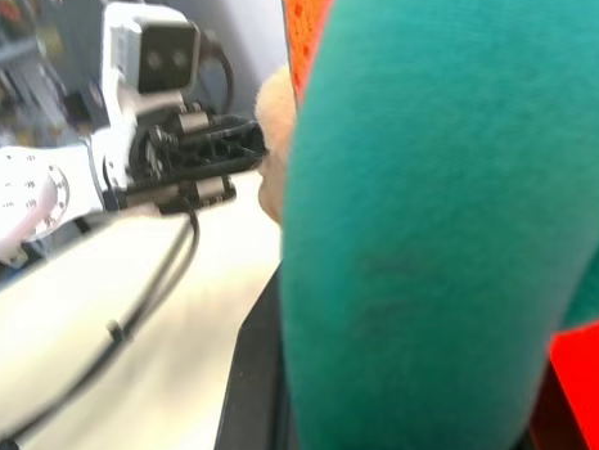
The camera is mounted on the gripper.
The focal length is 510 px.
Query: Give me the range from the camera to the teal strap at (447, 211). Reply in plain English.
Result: 0.050 metres, roughly.
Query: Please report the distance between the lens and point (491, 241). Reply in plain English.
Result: It's roughly 0.050 metres from the lens.
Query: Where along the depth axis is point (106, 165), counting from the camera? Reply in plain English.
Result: 0.323 metres, roughly.
